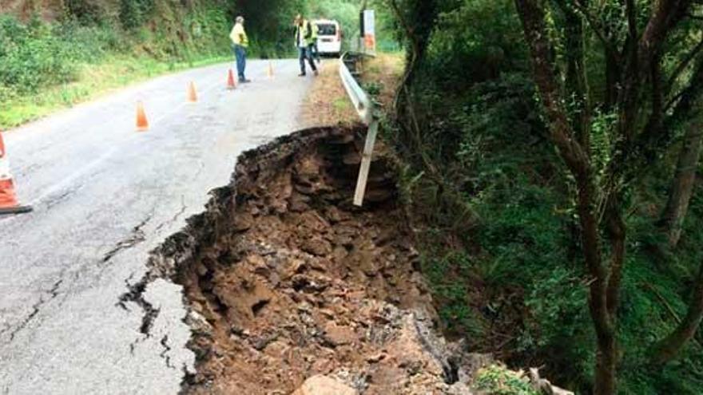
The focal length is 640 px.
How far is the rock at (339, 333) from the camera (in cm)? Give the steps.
Opposite edges: (323, 335), (355, 335)
Physical span: about 32.8 cm
Span in the image = 355 - 323 = 32 px
Depth = focal length * physical span / span in the image = 640 * 32.8 / 32 = 656.0 cm
